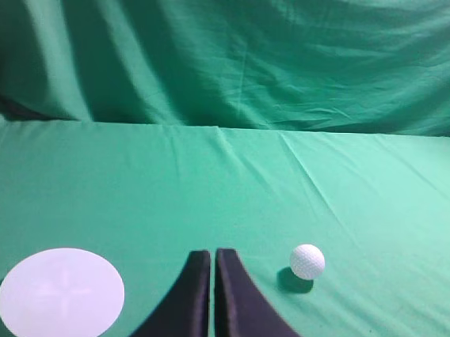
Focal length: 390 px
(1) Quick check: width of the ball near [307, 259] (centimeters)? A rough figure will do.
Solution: 4 centimeters
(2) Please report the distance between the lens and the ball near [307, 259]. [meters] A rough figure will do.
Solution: 0.44 meters
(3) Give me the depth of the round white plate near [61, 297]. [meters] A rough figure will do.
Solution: 0.39 meters
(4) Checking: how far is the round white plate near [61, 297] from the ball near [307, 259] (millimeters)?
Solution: 263 millimeters
